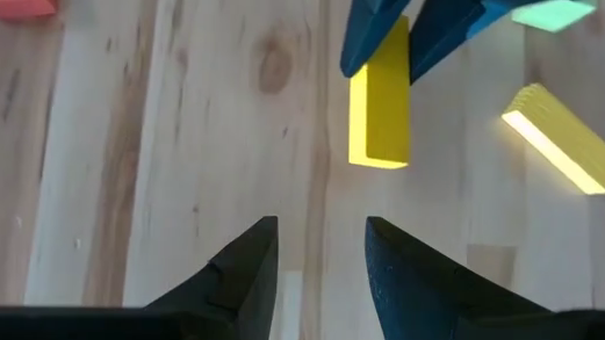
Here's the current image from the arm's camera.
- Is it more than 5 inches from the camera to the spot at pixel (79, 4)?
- yes
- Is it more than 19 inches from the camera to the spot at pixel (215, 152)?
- no
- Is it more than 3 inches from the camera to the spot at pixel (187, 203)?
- yes
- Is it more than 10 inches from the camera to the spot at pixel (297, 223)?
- no
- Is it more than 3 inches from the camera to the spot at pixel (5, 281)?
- yes
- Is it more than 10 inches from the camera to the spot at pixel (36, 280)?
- no
